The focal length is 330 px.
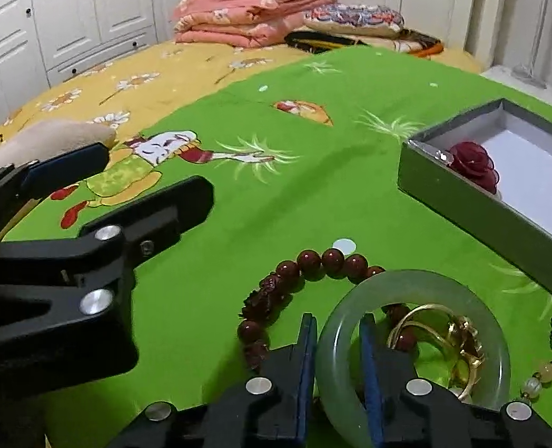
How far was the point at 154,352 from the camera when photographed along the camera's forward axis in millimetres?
139

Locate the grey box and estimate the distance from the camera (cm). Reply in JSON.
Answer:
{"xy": [544, 245], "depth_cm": 12.0}

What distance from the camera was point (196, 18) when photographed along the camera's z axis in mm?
1350

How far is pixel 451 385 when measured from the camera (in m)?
0.10

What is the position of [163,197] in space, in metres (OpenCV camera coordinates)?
(-0.039, -0.009, 0.107)

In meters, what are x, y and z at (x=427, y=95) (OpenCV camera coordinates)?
(0.162, -0.147, 0.314)

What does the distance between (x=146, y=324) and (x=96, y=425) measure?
0.193ft

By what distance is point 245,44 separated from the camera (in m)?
1.22

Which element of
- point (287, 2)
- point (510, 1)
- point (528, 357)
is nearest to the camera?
point (528, 357)

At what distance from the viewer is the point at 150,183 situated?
239 mm

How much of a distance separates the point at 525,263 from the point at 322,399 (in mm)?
131

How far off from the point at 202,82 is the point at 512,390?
1.01m

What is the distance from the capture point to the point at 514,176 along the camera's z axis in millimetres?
197

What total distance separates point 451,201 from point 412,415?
13.8 cm

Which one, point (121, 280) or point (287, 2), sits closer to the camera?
point (121, 280)

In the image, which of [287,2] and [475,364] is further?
[287,2]

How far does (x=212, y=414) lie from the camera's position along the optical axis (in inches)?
2.50

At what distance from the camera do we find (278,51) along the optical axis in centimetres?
111.4
